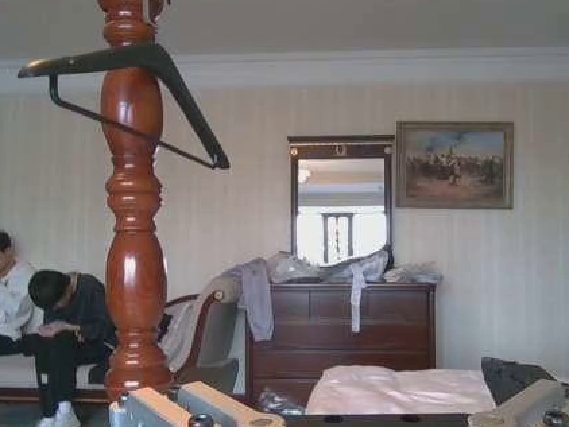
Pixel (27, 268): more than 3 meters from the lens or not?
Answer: yep
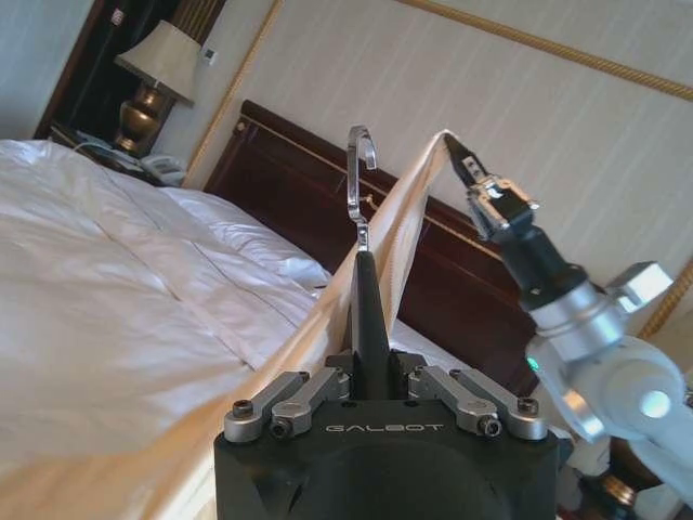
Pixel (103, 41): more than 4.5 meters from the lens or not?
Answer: nope
